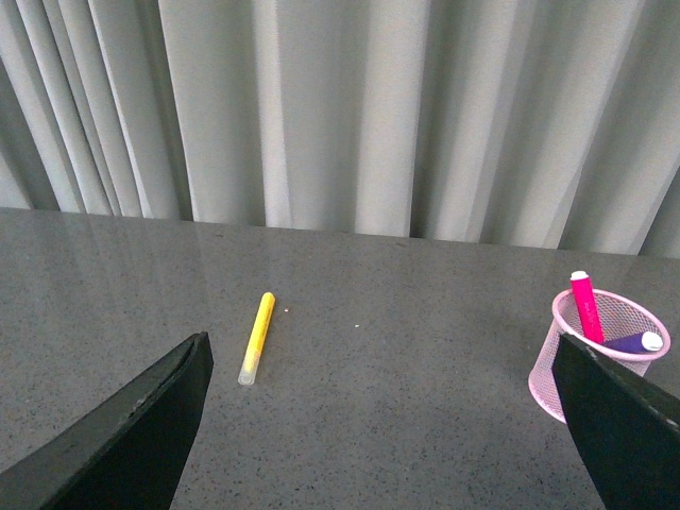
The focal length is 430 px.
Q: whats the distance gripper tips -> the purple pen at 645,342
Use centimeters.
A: About 33.5 cm straight-line.
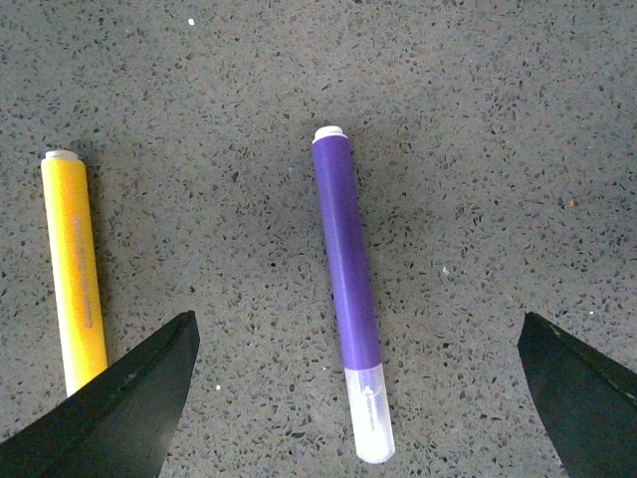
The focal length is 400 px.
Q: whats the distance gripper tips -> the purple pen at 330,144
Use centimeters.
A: About 8.3 cm straight-line.
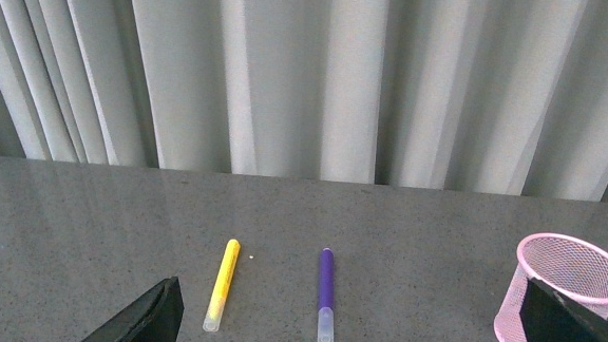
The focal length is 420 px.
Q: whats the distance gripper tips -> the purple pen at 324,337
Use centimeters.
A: About 31.8 cm straight-line.
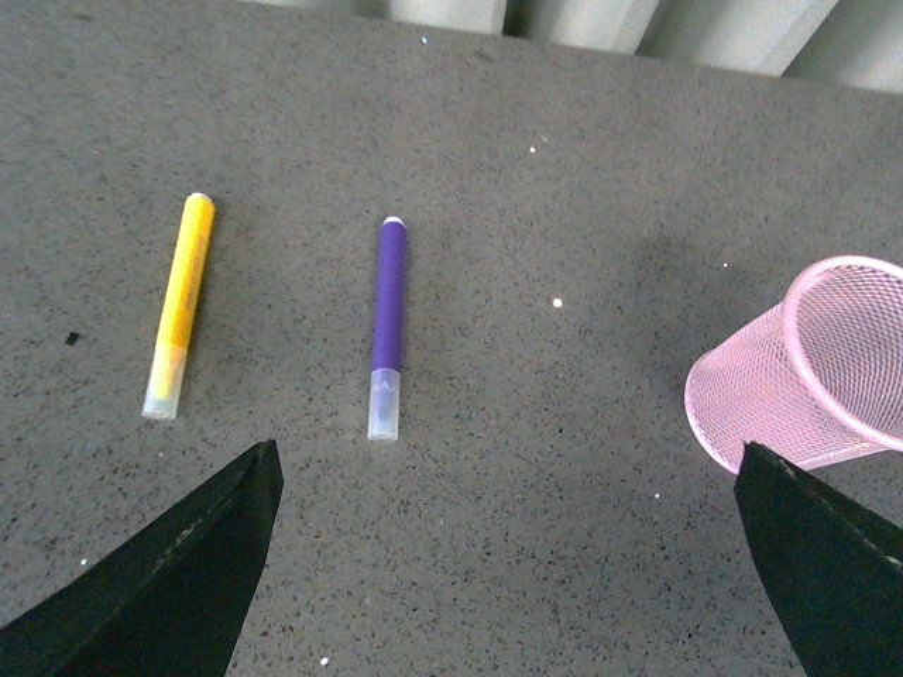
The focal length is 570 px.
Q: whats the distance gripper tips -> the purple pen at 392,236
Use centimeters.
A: About 24.5 cm straight-line.
